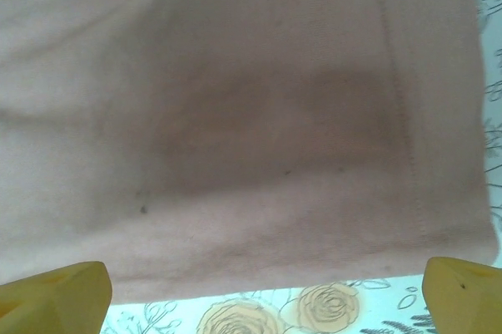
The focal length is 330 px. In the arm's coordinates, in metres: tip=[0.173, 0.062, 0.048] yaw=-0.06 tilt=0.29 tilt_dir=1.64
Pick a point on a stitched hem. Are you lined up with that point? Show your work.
Stitched hem: pixel (285, 243)
Spot straight below the gripper: (269, 223)
Offset right in the image: about 0.007 m
Offset up in the image: about -0.009 m
Image right, in the arm's axes = (cos(yaw), sin(yaw)) = (cos(-0.06), sin(-0.06)) = (0.998, -0.060)
Image up, in the arm's axes = (-sin(yaw), cos(yaw)) = (0.060, 0.998)
Move = offset right * image right + offset up * image up = 0.007 * (0.998, -0.060) + (-0.009) * (0.060, 0.998) = (0.006, -0.009) m
New position = tip + move = (0.173, 0.062) + (0.006, -0.009) = (0.179, 0.053) m
Length of the move = sqrt(0.006^2 + (-0.009)^2) = 0.011 m
Lined up (within 0.02 m)? 0.011 < 0.02, so yes
